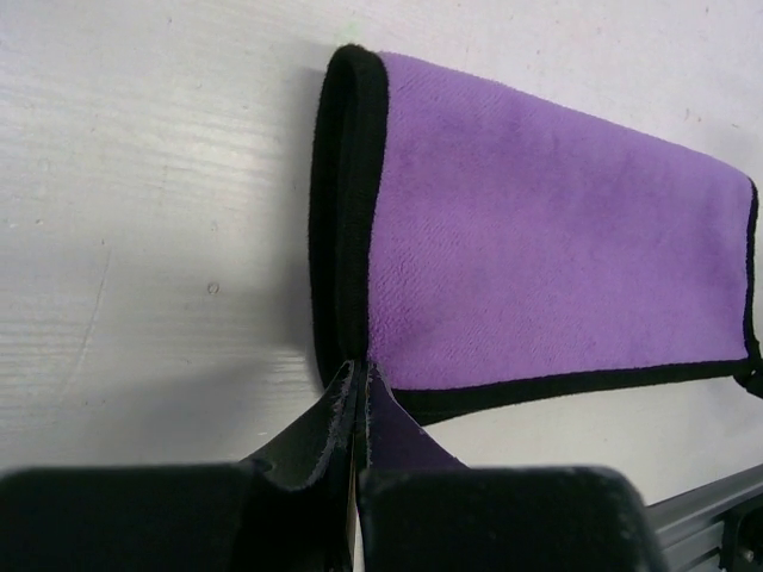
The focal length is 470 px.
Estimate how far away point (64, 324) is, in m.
0.140
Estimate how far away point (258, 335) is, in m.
0.170
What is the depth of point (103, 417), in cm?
14.8
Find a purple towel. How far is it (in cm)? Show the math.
Location: (515, 249)
Edge pixels: (529, 96), (538, 397)
Size in pixels = sqrt((538 - 529)**2 + (397 - 96)**2) = 301 px
True size ~ 13.1 cm
Distance from the camera = focal length * true size / size in pixels = 470 * 13.1 / 301 = 20.5 cm
